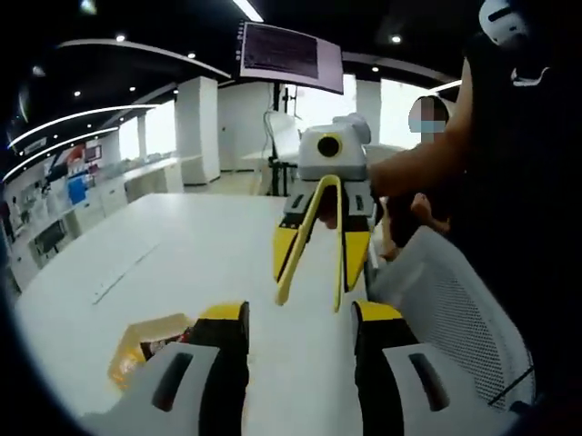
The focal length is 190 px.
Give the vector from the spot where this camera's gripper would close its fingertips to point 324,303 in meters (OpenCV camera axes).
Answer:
(0.048, 0.101, 0.199)

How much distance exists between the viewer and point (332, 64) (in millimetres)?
814

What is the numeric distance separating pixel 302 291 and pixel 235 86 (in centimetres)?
516.1

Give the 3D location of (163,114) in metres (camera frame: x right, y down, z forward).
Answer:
(-3.838, -2.983, 3.794)

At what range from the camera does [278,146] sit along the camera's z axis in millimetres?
846

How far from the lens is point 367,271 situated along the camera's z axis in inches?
17.73

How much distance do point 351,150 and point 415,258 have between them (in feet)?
0.71

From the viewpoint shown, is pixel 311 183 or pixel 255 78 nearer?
pixel 311 183

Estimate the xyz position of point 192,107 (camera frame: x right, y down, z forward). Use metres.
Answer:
(-2.233, -2.360, 3.051)

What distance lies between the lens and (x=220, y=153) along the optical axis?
178.80 inches

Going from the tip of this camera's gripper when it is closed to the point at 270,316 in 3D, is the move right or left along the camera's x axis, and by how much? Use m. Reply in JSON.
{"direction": "left", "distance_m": 0.046}

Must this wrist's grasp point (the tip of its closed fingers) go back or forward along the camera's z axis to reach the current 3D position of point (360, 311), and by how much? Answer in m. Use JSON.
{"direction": "back", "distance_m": 0.036}

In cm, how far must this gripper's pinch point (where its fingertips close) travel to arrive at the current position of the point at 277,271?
2.5

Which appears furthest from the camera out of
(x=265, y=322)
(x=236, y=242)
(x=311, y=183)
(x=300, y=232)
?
(x=236, y=242)

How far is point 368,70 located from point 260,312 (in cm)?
526.7

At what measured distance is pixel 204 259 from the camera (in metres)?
0.43

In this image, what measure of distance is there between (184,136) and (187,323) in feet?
14.31

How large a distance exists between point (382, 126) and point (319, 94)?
168.7 centimetres

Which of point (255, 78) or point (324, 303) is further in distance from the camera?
point (255, 78)

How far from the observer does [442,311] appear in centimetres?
19.0

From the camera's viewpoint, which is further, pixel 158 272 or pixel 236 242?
pixel 236 242

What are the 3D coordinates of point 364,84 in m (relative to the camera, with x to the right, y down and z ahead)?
(1.578, -3.313, 3.607)

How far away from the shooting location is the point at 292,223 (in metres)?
0.17

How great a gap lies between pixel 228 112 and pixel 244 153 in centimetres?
121.5

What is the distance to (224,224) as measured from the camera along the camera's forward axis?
1.962 ft

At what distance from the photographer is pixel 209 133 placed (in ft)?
11.65

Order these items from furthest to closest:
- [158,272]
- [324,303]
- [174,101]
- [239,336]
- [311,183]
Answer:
[174,101] → [158,272] → [324,303] → [311,183] → [239,336]
